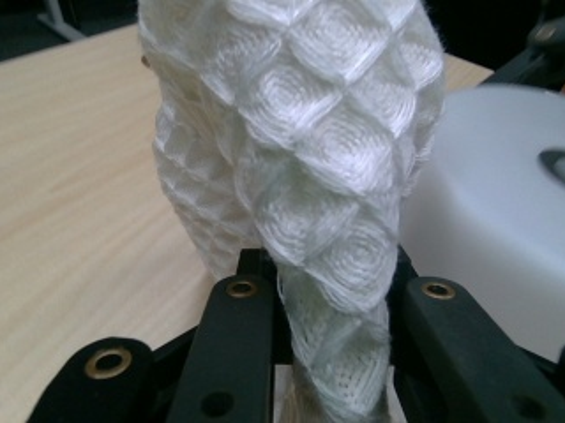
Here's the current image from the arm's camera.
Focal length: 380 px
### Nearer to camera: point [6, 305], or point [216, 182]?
point [216, 182]

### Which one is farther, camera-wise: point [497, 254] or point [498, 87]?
point [498, 87]

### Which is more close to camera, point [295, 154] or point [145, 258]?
point [295, 154]

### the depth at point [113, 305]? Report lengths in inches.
7 inches

